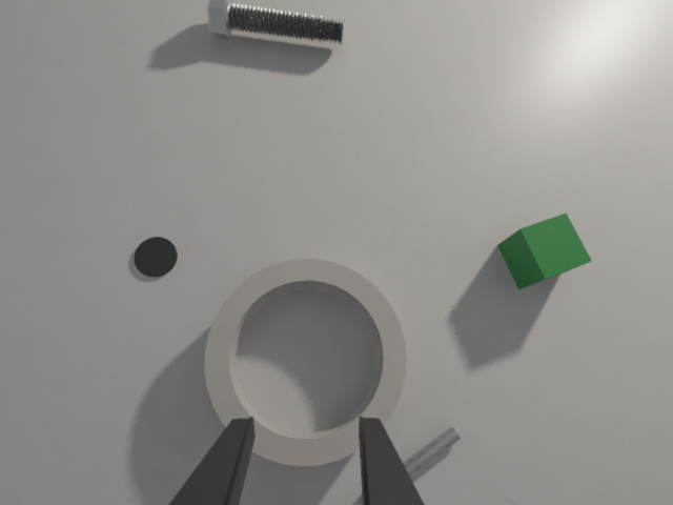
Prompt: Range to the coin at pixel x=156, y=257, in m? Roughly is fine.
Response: 0.24

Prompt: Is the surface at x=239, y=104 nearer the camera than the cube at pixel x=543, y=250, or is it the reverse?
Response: cube at pixel x=543, y=250

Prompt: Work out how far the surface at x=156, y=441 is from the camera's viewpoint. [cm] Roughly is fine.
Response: 22

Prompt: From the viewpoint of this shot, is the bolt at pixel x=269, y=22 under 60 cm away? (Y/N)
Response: Y

